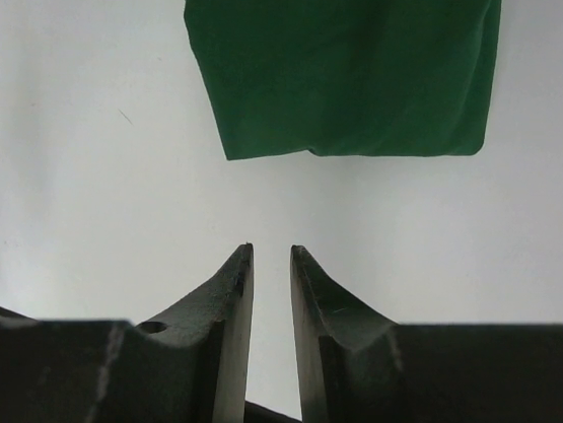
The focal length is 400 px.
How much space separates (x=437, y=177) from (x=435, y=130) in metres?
0.046

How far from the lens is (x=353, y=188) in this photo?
0.260 meters

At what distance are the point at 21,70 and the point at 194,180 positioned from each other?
163mm

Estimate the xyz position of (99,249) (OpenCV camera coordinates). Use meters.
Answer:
(-0.165, 0.034, 0.355)

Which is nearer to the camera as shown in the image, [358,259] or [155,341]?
[155,341]

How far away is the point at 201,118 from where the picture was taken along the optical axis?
0.891 ft

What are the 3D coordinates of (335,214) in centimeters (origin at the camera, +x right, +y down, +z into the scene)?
(3.6, 0.2, 27.2)

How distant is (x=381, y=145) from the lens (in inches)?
8.64

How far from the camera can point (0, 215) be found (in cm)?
38.0

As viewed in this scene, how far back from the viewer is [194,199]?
0.989 ft

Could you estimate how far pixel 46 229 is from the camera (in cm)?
36.7

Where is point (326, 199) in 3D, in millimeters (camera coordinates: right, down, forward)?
(30, -8, 269)

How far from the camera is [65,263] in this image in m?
0.379

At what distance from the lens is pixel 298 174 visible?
0.268 meters

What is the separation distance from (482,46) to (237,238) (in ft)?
0.657

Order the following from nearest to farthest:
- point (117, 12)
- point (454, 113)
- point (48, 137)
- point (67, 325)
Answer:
1. point (67, 325)
2. point (454, 113)
3. point (117, 12)
4. point (48, 137)

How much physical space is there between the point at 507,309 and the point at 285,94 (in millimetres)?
200

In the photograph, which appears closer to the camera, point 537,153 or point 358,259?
point 537,153

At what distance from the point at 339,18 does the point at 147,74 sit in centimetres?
15.1

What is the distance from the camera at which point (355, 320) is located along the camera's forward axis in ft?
0.262

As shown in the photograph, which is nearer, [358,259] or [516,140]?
[516,140]

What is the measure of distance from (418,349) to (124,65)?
0.292 metres

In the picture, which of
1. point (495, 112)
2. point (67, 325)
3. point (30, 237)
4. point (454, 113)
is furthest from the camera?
point (30, 237)
